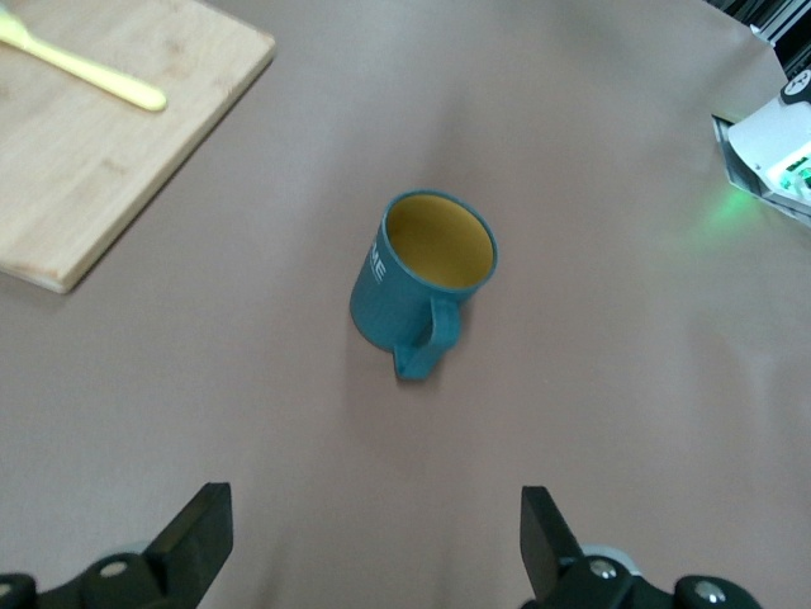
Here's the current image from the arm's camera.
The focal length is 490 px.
(1) Compute the distance along the gripper's forward axis from the finger tips to the board seen at 102,152.
Solution: 20.3 centimeters
(2) Horizontal alignment with the board seen at 102,152 requires moving which way, left or right?
Solution: left
(3) How far should the fingers shift up or down, in the wrist frame, to be in line with the board seen at 102,152?
Solution: 15.9 centimeters up
